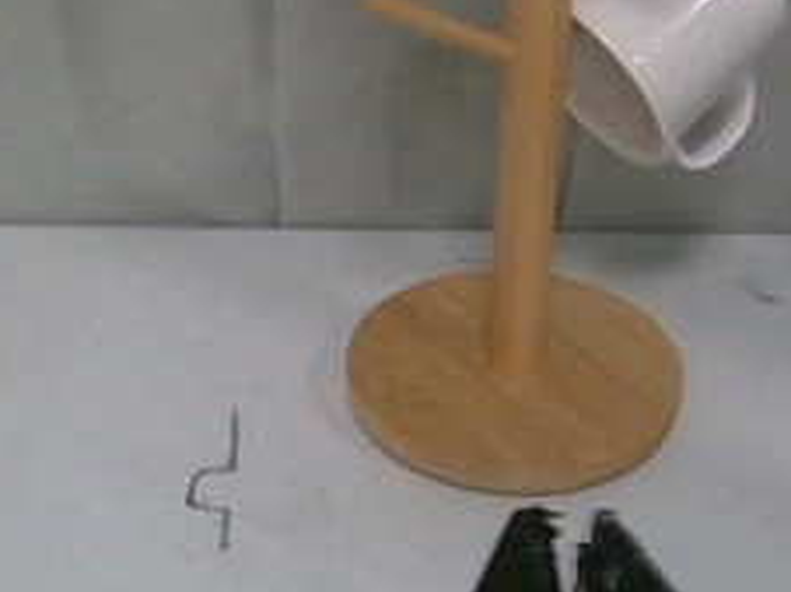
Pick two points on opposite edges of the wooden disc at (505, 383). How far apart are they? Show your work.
Real size ≈ 12.3 cm
Edge pixels: (346, 369), (681, 399)
Size in pixels = √((681 − 346)² + (399 − 369)²) = 336 px
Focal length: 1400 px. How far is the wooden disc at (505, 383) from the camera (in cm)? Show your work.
Depth = focal length × real size ÷ size in pixels = 1400 × 12.3 ÷ 336 = 51.2 cm
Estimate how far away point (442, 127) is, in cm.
58.5
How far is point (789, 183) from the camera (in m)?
0.609
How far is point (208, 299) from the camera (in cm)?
58.0
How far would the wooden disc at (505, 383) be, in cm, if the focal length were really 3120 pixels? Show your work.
Depth = focal length × real size ÷ size in pixels = 3120 × 12.3 ÷ 336 = 114.2 cm
